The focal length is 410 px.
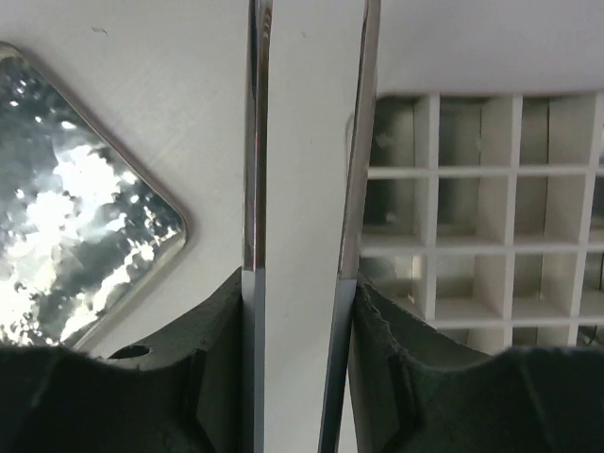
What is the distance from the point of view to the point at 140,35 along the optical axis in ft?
0.89

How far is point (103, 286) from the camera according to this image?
29.5 centimetres

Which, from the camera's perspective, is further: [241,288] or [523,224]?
[523,224]

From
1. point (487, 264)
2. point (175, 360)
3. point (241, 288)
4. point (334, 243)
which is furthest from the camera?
point (334, 243)

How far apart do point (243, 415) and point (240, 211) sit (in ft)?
0.63

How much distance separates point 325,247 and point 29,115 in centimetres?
22.2

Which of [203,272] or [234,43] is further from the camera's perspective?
[203,272]

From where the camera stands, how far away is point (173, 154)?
283 mm

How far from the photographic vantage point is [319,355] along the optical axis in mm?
306

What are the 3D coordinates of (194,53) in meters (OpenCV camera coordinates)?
(-0.072, -0.116, 0.273)

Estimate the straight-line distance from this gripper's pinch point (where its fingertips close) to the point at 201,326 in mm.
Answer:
63

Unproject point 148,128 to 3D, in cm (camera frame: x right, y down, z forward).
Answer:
(-10.6, -6.7, 28.1)

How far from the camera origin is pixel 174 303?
300mm

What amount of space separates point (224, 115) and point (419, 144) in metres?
0.13

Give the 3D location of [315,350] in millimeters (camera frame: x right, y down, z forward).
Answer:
(10, 93, 305)

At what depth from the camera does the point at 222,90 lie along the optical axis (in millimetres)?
277

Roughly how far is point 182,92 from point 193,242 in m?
0.10

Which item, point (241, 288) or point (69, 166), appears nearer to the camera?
point (241, 288)

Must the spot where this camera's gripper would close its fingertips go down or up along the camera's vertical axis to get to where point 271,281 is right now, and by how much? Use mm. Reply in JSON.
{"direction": "down", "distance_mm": 23}

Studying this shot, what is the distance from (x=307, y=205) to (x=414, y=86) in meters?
0.11

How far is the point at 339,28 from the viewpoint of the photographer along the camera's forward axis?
270 mm

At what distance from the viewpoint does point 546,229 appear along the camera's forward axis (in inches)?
10.98

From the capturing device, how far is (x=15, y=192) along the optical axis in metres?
0.28

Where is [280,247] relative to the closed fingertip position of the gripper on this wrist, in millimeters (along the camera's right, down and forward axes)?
(-14, -2, 144)

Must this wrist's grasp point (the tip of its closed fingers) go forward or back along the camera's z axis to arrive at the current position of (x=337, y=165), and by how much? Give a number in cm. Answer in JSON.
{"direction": "forward", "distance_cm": 13.5}

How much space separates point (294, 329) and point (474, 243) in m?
0.14

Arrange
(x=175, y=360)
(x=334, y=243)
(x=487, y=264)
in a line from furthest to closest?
(x=334, y=243)
(x=487, y=264)
(x=175, y=360)
